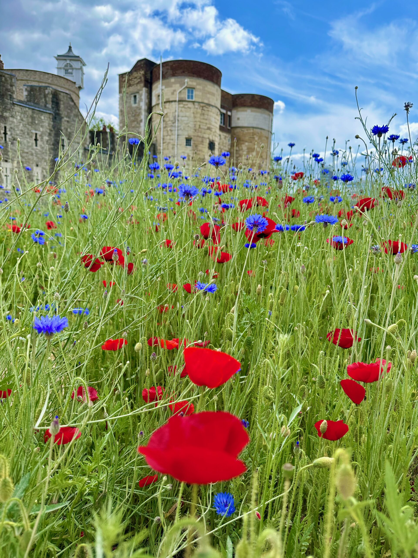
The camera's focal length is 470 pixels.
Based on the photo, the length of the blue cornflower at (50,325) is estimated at 3.8 centimeters.
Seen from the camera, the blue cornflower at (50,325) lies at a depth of 52.7 centimeters.
